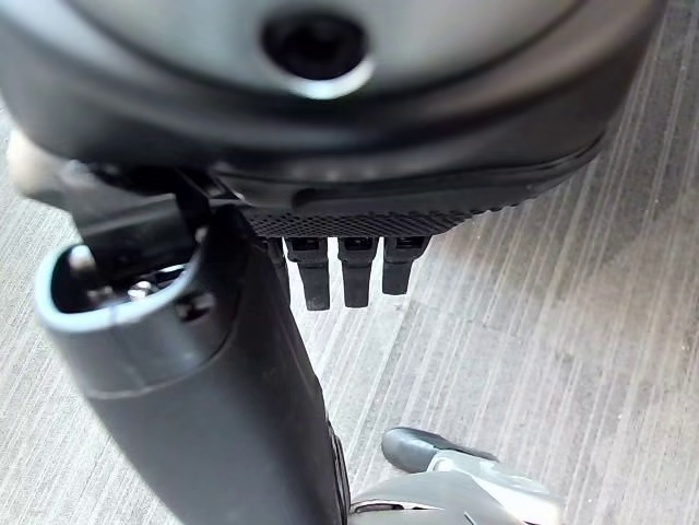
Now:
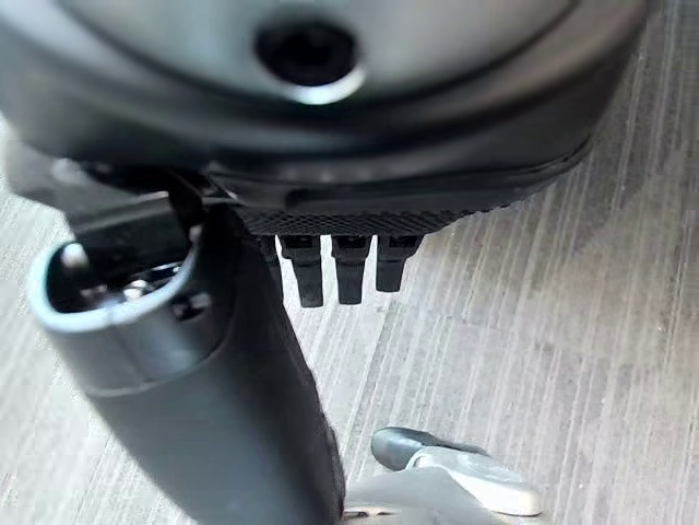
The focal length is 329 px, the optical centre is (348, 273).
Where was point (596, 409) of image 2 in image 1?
[612, 424]
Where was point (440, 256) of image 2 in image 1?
[464, 258]
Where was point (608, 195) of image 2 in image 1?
[642, 208]
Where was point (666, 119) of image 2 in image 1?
out of view
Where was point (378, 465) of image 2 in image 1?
[387, 463]
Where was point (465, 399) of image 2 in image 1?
[480, 404]
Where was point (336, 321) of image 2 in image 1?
[354, 318]
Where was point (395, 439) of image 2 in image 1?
[407, 439]
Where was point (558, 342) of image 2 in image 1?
[579, 354]
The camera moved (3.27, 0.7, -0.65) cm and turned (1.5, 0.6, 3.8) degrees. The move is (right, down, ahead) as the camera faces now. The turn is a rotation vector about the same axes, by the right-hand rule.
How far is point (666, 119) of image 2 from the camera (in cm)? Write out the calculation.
Match in image 1: out of view, so can't triangulate
Depth by eye ~ 58.8 cm
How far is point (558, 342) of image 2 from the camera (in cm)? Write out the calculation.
Match in image 1: (579, 354)
Lens distortion: small
Corrected for the turn = (579, 354) rotated by (-1.5, -0.6, -3.8) degrees = (580, 347)
Parallax in x = 580 - 558 = 22 px
Pixels from centre = 580 - 348 = 232 px
Depth = (focal length * move right - pixels from centre * move ahead) / parallax = (329 * 3.27 - 232 * (-0.65)) / 22 = (1075.83 - (-150.8)) / 22 = 1226.63 / 22 = 55.8 cm
